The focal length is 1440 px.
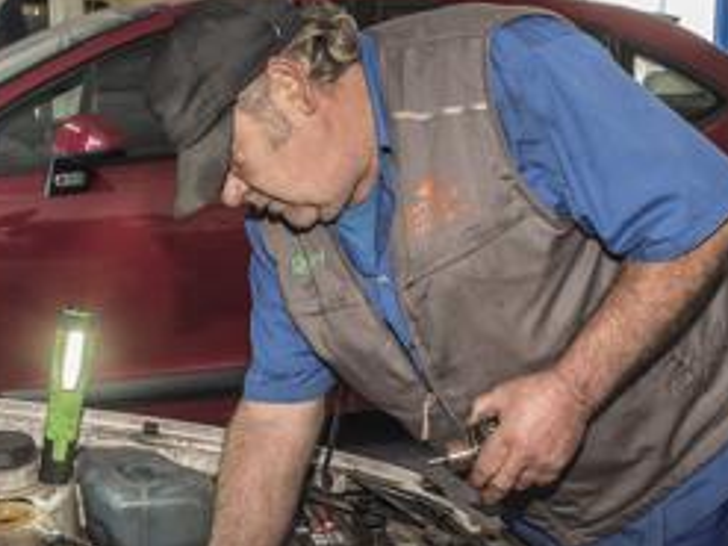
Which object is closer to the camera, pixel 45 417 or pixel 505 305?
pixel 505 305

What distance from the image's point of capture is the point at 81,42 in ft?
14.0

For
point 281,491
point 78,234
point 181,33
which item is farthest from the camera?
point 78,234

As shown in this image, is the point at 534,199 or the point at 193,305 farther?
the point at 193,305

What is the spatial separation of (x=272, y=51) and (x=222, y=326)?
2.55 metres

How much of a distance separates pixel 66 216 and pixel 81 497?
203 centimetres

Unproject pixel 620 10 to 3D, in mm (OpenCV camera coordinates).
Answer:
(864, -885, 4916)

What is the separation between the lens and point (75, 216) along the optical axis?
13.4 ft

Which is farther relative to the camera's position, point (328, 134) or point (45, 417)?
point (45, 417)

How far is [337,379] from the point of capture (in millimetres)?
2200

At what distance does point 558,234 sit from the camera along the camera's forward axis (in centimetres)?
197

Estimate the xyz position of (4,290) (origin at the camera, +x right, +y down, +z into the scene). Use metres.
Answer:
(-1.03, 0.05, 4.08)

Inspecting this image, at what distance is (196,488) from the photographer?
215 cm

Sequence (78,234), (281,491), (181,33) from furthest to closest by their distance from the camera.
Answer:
(78,234)
(281,491)
(181,33)

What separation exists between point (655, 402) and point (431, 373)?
0.34 m

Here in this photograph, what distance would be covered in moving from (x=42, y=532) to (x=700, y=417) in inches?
38.8

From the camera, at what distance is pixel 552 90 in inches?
74.8

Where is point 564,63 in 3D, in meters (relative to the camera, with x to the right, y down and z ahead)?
(0.26, -0.27, 1.91)

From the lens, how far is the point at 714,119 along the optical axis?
476cm

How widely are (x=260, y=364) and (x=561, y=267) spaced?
47 centimetres

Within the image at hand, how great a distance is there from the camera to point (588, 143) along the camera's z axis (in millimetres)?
1868

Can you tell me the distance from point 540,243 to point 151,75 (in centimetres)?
58

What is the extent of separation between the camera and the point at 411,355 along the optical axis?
2.08 meters
